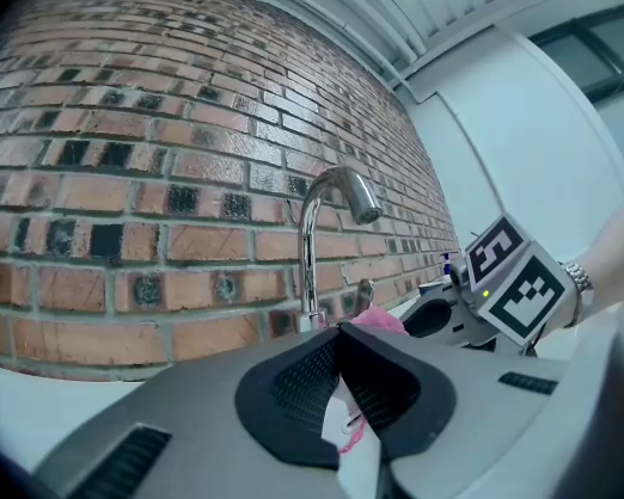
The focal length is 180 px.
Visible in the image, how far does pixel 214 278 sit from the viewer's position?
235 mm

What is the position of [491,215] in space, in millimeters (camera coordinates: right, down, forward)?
(1261, -228, 889)

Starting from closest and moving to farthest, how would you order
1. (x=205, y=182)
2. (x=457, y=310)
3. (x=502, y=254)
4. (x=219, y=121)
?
(x=502, y=254) < (x=457, y=310) < (x=205, y=182) < (x=219, y=121)

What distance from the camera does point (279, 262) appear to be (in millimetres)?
295

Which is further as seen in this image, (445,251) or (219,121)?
(445,251)

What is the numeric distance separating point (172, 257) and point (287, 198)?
21.0cm

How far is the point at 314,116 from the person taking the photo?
0.44 metres

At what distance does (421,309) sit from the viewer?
0.19m

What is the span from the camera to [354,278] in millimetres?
383

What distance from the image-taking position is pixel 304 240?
234mm

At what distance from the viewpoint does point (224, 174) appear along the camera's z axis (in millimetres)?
269

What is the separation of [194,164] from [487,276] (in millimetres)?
381

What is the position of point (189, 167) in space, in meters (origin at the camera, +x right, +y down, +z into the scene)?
(-0.191, -0.121, 0.238)

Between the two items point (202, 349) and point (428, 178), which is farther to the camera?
point (428, 178)

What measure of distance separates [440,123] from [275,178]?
1.71 metres

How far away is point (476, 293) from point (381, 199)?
0.48m

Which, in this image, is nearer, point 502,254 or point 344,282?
point 502,254

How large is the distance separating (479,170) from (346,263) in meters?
1.42

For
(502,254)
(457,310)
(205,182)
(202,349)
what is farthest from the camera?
(205,182)

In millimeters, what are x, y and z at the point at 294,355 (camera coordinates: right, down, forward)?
(-9, 49, 79)

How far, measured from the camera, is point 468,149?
97.0 cm

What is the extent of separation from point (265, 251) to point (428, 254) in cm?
67.7

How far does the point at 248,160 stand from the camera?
298 mm
